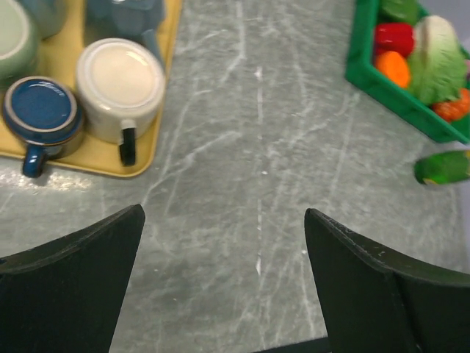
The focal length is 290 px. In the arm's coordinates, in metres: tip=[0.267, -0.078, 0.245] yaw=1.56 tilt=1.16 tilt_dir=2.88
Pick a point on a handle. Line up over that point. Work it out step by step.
Handle: at (37, 157)
Where the gripper would land: (137, 226)
Error right in the image: about -0.105 m
Error up in the image: about 0.058 m
Image right, in the arm's axes = (cos(yaw), sin(yaw)) = (cos(1.56), sin(1.56)) = (0.011, 1.000)
Image up, in the arm's axes = (-sin(yaw), cos(yaw)) = (-1.000, 0.011)
Move = error right * image right + error up * image up = -0.105 * (0.011, 1.000) + 0.058 * (-1.000, 0.011) = (-0.059, -0.104) m
Target = tip + move = (0.267, -0.078) + (-0.059, -0.104) = (0.208, -0.182) m
Length of the move = sqrt((-0.059)^2 + (-0.104)^2) = 0.120 m
Lined up already (within 0.02 m)? 0.120 >= 0.02, so no
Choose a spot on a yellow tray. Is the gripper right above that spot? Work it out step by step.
Yellow tray: at (97, 156)
Where the gripper would land: (137, 226)
Error right in the image: about -0.052 m
Error up in the image: about 0.078 m
Image right, in the arm's axes = (cos(yaw), sin(yaw)) = (cos(1.56), sin(1.56)) = (0.011, 1.000)
Image up, in the arm's axes = (-sin(yaw), cos(yaw)) = (-1.000, 0.011)
Move = error right * image right + error up * image up = -0.052 * (0.011, 1.000) + 0.078 * (-1.000, 0.011) = (-0.079, -0.051) m
Target = tip + move = (0.267, -0.078) + (-0.079, -0.051) = (0.188, -0.129) m
Length of the move = sqrt((-0.079)^2 + (-0.051)^2) = 0.094 m
Lined up (within 0.02 m)? 0.094 >= 0.02, so no
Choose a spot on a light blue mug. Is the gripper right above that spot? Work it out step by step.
Light blue mug: at (48, 12)
Where the gripper would land: (137, 226)
Error right in the image: about -0.116 m
Error up in the image: about 0.211 m
Image right, in the arm's axes = (cos(yaw), sin(yaw)) = (cos(1.56), sin(1.56)) = (0.011, 1.000)
Image up, in the arm's axes = (-sin(yaw), cos(yaw)) = (-1.000, 0.011)
Move = error right * image right + error up * image up = -0.116 * (0.011, 1.000) + 0.211 * (-1.000, 0.011) = (-0.212, -0.114) m
Target = tip + move = (0.267, -0.078) + (-0.212, -0.114) = (0.055, -0.192) m
Length of the move = sqrt((-0.212)^2 + (-0.114)^2) = 0.241 m
Lined up (within 0.02 m)? 0.241 >= 0.02, so no
